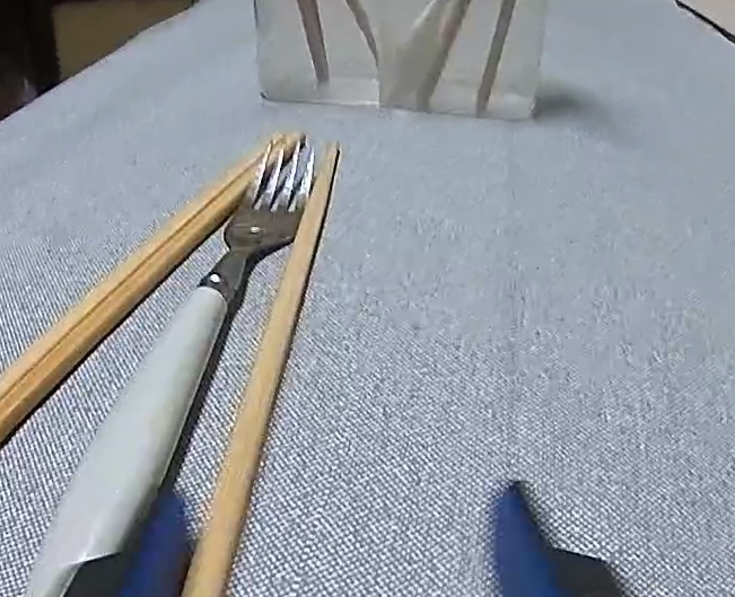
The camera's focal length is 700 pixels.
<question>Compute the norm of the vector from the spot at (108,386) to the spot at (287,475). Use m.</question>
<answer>That's roughly 0.053 m.</answer>
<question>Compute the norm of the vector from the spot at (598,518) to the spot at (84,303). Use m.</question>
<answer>That's roughly 0.143 m.</answer>
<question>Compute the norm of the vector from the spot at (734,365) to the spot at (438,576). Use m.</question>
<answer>That's roughly 0.106 m.</answer>
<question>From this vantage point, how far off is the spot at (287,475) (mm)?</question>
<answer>It's about 139 mm away.</answer>
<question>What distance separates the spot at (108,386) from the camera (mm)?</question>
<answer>It's 160 mm away.</answer>
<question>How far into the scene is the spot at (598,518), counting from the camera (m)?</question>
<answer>It's about 0.128 m away.</answer>
